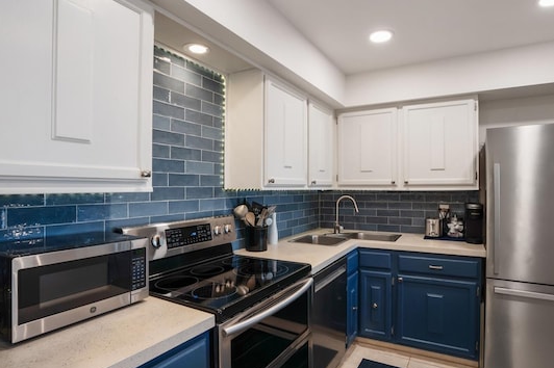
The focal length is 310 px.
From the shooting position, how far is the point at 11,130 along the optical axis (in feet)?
2.92

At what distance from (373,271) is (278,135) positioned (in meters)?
1.39

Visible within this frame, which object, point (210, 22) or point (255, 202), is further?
point (255, 202)

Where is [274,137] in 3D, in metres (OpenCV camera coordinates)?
(-0.01, -0.31, 2.08)

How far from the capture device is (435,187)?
262 centimetres

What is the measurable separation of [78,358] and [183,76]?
1470 mm

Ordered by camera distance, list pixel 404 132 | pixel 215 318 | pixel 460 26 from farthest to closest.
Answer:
pixel 404 132 > pixel 460 26 > pixel 215 318

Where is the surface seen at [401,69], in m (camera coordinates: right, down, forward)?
(1.11, -1.02, 2.70)

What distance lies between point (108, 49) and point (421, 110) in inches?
96.0

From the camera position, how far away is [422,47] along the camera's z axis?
2.34m

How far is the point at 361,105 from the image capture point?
2.89 m

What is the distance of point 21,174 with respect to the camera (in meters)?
0.90

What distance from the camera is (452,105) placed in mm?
2558

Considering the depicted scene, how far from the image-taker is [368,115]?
2921 millimetres

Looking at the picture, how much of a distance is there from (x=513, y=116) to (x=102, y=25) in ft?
10.1

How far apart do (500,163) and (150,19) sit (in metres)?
2.24

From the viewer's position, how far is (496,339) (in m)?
2.05

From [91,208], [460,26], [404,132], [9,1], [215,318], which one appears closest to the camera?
[9,1]

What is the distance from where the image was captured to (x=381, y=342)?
100.0 inches

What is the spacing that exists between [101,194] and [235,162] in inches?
32.9

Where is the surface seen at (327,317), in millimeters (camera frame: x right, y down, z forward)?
(337, 883, 2011)

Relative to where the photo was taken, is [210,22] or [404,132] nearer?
[210,22]

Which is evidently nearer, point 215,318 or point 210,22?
point 215,318
